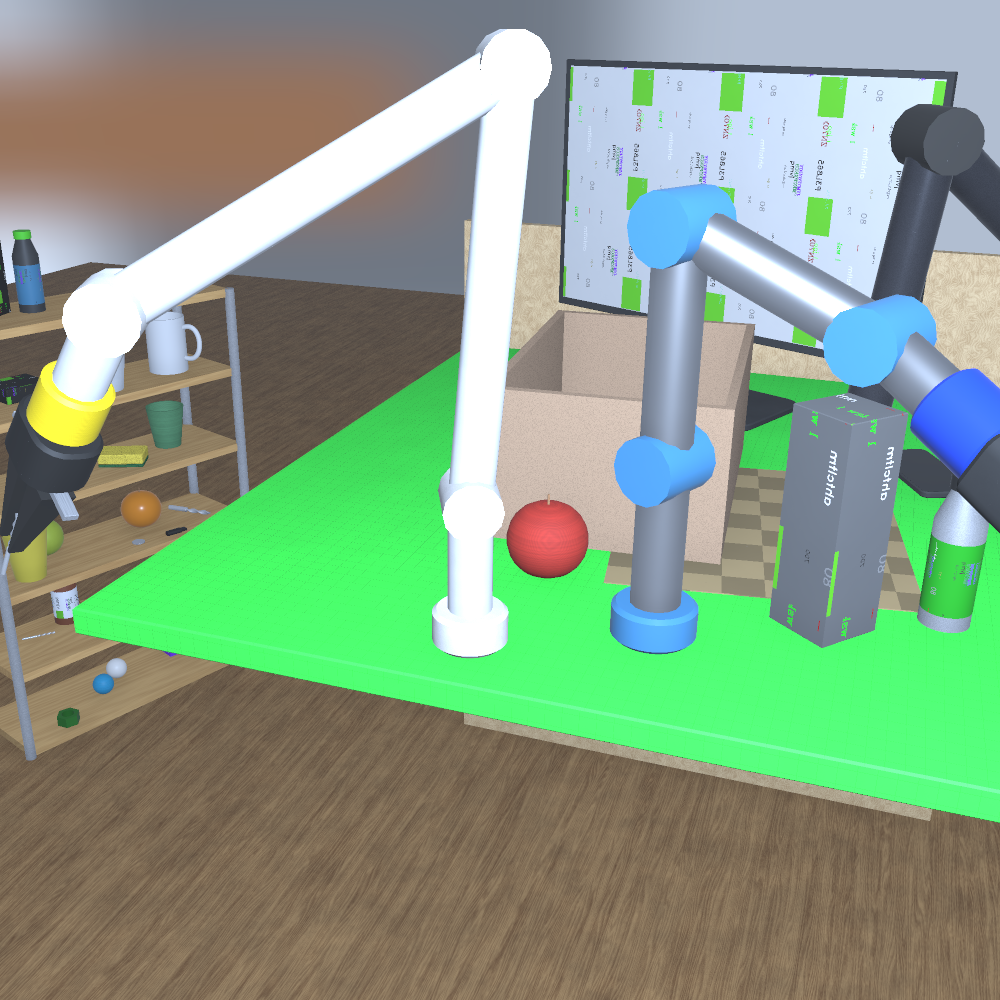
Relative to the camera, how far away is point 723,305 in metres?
1.66

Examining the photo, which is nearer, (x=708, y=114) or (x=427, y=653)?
(x=427, y=653)

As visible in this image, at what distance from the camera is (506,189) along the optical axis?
0.88 meters

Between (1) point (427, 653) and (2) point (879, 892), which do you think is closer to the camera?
(1) point (427, 653)

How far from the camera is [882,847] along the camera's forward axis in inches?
78.94

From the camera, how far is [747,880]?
1922 mm

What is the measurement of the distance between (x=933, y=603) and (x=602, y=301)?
880 millimetres

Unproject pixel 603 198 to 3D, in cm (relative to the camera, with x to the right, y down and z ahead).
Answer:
(15.9, -46.2, 175.1)

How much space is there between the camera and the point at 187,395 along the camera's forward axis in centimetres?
249.5

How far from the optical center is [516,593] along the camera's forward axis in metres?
1.14

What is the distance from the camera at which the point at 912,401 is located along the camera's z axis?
0.84m

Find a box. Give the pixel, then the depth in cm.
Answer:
(836,516), 99.2 cm

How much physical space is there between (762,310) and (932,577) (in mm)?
649

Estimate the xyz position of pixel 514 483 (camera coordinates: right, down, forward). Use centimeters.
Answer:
(1.6, -1.8, 122.7)

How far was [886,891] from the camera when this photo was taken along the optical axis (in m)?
1.90

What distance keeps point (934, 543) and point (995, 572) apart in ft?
0.61

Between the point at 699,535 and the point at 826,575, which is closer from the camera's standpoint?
the point at 826,575

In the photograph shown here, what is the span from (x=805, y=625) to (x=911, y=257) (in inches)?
13.85
